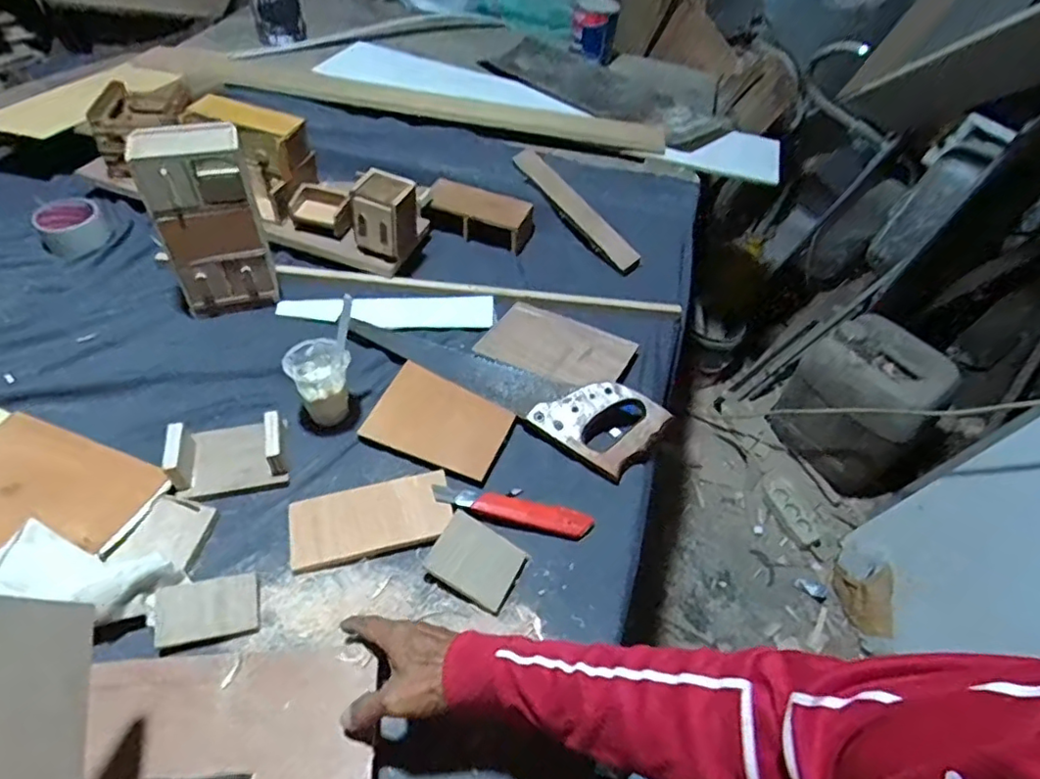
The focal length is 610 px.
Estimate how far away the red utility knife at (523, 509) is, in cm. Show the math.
Opposite edges: (432, 491), (592, 529)
Physical span across the line of sight ≈ 18.1 cm
Apparent span = √((592 − 432)² + (529 − 491)²) = 164 px
Depth = focal length × physical span ÷ apparent span = 610 × 18.1 ÷ 164 = 67.3 cm
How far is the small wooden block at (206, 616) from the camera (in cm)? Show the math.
Opposite edges: (152, 622), (259, 602)
Physical span across the line of sight ≈ 10.2 cm
Apparent span = √((259 − 152)² + (622 − 602)²) = 109 px
Depth = focal length × physical span ÷ apparent span = 610 × 10.2 ÷ 109 = 57.1 cm
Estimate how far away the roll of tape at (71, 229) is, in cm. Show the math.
Opposite edges: (41, 241), (102, 211)
Physical span across the line of sight ≈ 10.1 cm
Apparent span = √((102 − 41)² + (241 − 211)²) = 68 px
Depth = focal length × physical span ÷ apparent span = 610 × 10.1 ÷ 68 = 90.6 cm
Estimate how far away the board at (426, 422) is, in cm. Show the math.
Opposite edges: (381, 395), (498, 454)
Physical span across the line of sight ≈ 15.9 cm
Apparent span = √((498 − 381)² + (454 − 395)²) = 131 px
Depth = focal length × physical span ÷ apparent span = 610 × 15.9 ÷ 131 = 74.0 cm
